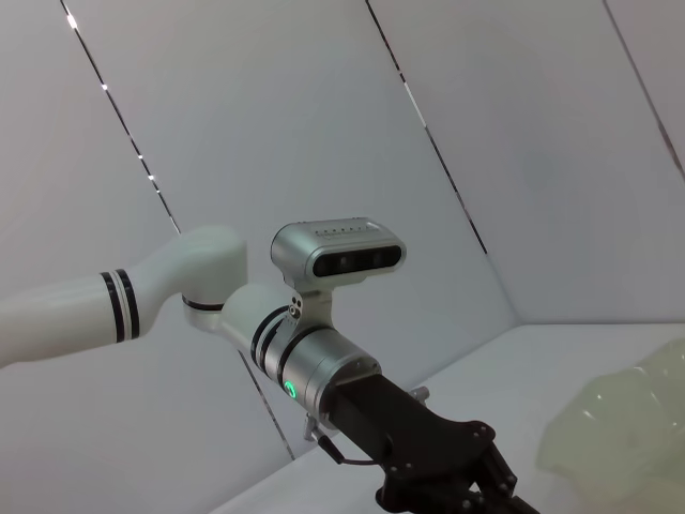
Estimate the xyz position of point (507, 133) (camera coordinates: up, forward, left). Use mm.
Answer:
(161, 837, -203)

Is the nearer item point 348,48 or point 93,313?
point 93,313

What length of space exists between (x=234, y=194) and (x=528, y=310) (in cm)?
46.8

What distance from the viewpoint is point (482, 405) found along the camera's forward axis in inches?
30.10

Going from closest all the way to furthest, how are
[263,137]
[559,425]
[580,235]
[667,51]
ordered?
[559,425], [667,51], [580,235], [263,137]

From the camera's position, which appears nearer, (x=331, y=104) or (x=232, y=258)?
(x=232, y=258)

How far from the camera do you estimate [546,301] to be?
3.051ft

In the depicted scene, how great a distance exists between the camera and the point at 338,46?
3.179 feet

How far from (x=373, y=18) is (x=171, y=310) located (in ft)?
1.719

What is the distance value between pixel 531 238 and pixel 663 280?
0.208 meters

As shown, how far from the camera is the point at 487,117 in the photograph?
85.8 centimetres

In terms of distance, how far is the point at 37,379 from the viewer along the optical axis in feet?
2.748

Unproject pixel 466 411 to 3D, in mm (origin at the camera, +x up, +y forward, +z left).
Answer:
(-181, 769, -138)

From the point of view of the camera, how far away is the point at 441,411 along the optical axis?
808 mm

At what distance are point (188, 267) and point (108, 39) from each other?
1.541 feet

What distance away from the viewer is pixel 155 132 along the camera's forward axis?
894 mm

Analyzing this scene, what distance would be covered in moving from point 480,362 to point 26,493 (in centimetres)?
62.2

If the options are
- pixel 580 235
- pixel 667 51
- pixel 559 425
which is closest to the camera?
pixel 559 425

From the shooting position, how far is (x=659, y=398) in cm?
50.9

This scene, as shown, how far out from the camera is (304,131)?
94.9 cm

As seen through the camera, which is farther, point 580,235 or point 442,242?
point 442,242

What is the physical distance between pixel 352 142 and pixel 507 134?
0.238 meters

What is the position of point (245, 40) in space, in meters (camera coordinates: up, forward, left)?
(0.312, 0.932, 0.149)
